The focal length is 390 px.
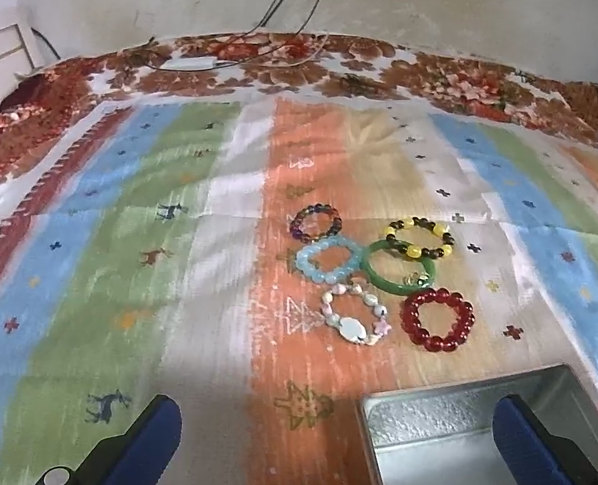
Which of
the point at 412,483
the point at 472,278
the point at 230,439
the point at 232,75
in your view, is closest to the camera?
the point at 412,483

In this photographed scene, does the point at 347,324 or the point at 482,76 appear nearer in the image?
the point at 347,324

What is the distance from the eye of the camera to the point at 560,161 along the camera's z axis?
0.66 meters

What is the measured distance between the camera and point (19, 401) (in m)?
0.22

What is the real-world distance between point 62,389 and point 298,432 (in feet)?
0.58

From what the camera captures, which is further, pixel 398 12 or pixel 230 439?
pixel 398 12

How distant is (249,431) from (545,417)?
0.20 m

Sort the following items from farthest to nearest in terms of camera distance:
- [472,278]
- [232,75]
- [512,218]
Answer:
1. [232,75]
2. [512,218]
3. [472,278]

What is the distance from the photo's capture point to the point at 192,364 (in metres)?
0.26

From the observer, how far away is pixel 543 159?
2.125 feet

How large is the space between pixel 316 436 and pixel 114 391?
5.73 inches

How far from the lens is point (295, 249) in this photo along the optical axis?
14.87 inches

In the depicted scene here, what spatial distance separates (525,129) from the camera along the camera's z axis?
0.78 metres

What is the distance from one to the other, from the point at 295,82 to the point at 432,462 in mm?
820

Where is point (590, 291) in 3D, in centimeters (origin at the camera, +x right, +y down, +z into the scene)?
(33.7, 4.6, 35.1)

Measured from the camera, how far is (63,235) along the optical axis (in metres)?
0.38

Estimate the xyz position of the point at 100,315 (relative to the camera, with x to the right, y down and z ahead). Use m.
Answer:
(-0.171, 0.057, 0.295)

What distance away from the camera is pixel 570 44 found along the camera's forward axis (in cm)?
93.5

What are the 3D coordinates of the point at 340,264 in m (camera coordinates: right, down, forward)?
(0.039, 0.021, 0.363)

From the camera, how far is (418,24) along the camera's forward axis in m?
0.97

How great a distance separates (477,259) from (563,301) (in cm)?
10.8

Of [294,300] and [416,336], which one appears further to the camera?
[294,300]

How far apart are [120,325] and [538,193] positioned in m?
0.59
